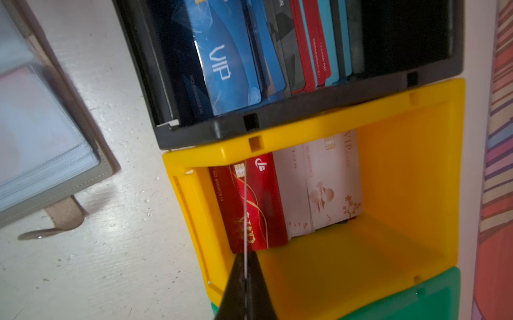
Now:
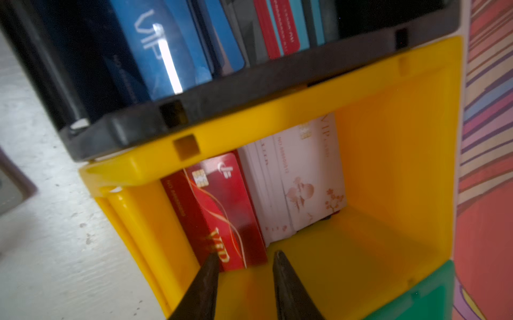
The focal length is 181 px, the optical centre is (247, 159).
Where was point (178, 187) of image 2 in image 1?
[220, 177]
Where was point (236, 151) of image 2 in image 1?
[272, 154]
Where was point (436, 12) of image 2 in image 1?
[441, 61]
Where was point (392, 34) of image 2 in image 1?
[405, 76]
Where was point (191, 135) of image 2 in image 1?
[260, 136]
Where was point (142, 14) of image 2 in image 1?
[216, 47]
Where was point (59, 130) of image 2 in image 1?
[155, 125]
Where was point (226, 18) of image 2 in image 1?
[275, 51]
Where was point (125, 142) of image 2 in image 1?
[218, 136]
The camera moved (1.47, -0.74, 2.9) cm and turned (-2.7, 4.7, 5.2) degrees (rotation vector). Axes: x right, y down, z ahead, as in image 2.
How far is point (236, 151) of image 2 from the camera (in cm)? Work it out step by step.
Match in image 1: (272, 154)
Lens distortion: small
Corrected for the turn = (272, 154) rotated by (2.7, -4.7, -5.2) degrees = (256, 144)
Disparity in x = 256 − 236 = 20 px
Pixels from centre = 256 − 247 = 9 px
Depth = (focal length × move right − pixels from centre × move ahead) ÷ disparity = (181 × 1.47 − 9 × 2.9) ÷ 20 = (266.07 − 26.1) ÷ 20 = 239.97 ÷ 20 = 12.0 cm
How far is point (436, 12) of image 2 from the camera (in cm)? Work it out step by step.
Match in image 1: (441, 61)
Lens distortion: small, but non-square pixels can throw off triangulation
Depth ≈ 7.2 cm
